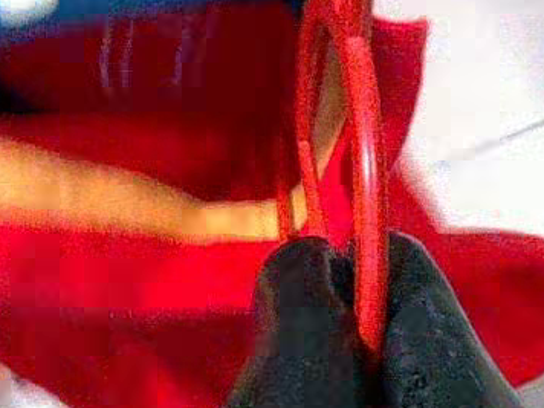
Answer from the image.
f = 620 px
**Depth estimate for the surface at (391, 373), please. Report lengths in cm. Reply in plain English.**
About 6.3 cm from the camera.

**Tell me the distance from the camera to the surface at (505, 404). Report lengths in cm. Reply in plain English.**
5.9 cm, roughly.

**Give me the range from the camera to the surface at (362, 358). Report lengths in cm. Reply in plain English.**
6.5 cm.

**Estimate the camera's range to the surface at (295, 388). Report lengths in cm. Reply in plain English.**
6.0 cm or so.

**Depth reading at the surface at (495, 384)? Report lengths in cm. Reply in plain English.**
Its depth is about 6.1 cm.

